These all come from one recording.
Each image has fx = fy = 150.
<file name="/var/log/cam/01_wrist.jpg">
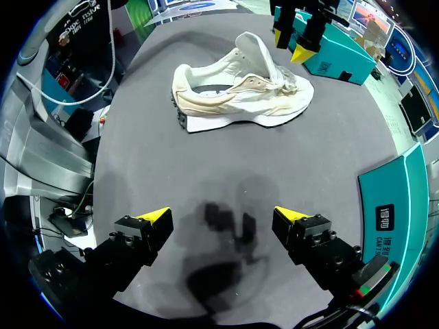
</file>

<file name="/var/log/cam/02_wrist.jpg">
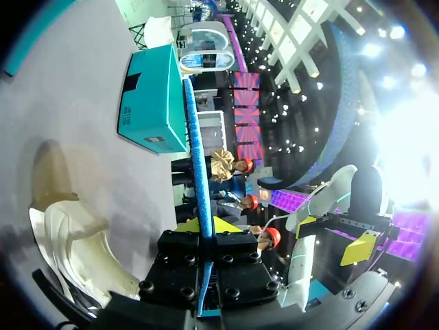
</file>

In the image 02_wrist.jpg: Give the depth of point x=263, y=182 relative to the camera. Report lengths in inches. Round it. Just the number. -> 253
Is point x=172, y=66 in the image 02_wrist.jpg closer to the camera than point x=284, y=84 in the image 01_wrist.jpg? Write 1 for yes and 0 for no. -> 0
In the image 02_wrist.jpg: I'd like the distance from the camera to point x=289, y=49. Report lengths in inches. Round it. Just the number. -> 152
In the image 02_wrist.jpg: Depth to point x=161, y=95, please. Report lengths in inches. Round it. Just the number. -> 12
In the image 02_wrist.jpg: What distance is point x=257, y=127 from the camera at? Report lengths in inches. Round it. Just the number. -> 270
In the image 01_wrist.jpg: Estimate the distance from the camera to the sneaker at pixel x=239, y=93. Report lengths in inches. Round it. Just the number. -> 8
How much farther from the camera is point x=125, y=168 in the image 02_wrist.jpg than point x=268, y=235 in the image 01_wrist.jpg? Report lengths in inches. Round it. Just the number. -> 6
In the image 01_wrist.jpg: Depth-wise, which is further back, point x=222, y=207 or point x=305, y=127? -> point x=305, y=127
